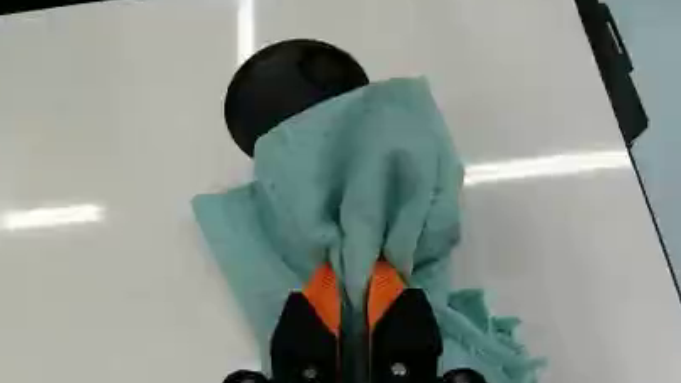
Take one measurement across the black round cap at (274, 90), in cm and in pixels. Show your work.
True span ≈ 8.6 cm
Endpoints: (225, 121), (341, 49)
Span in pixels = √((341 - 225)² + (121 - 49)²) = 137 px
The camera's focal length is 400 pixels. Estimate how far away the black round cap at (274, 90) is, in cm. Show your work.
Depth = focal length · true span / span in pixels = 400 · 8.6 / 137 = 25.1 cm
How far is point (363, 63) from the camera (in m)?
0.26
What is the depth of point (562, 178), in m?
0.23
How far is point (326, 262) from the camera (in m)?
0.15
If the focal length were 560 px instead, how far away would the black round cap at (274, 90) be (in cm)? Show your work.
Depth = focal length · true span / span in pixels = 560 · 8.6 / 137 = 35.2 cm
